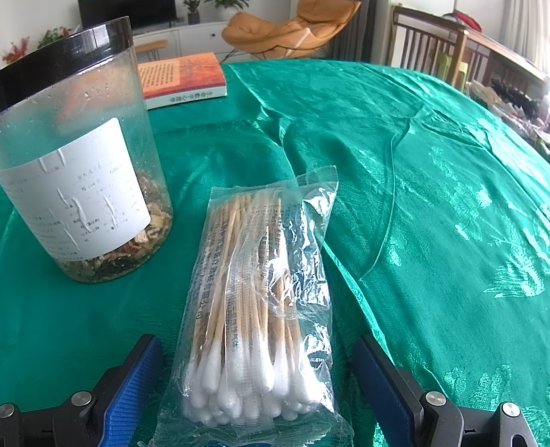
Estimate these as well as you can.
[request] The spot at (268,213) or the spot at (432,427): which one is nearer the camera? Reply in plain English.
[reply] Between the spot at (268,213) and the spot at (432,427), the lens is nearest to the spot at (432,427).
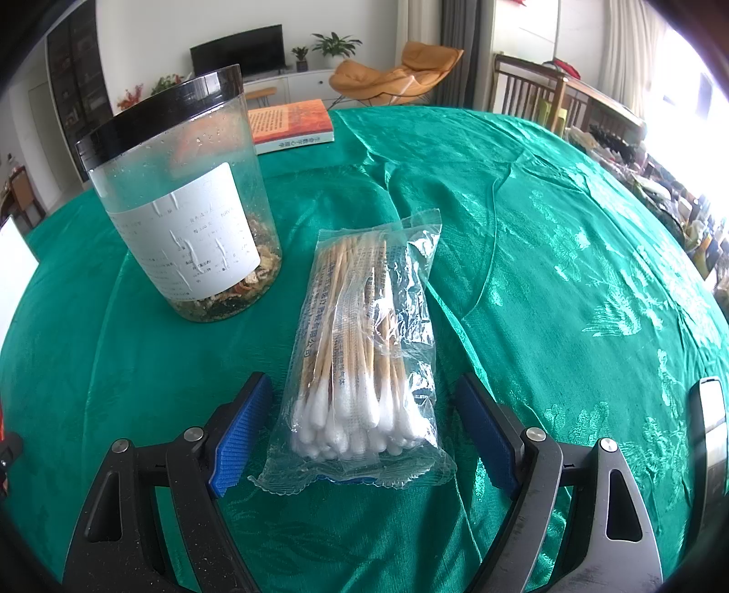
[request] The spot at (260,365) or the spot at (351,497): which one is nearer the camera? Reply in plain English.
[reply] Between the spot at (260,365) and the spot at (351,497), the lens is nearest to the spot at (351,497).
